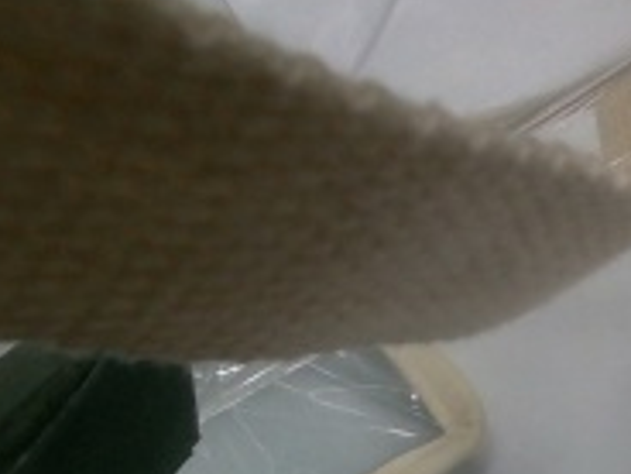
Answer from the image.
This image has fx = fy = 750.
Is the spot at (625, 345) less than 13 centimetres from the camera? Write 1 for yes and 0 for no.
0

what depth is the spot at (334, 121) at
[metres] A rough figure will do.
0.04 metres

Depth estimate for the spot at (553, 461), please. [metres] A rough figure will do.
0.17 metres

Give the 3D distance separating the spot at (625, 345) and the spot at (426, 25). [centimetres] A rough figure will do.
18 centimetres

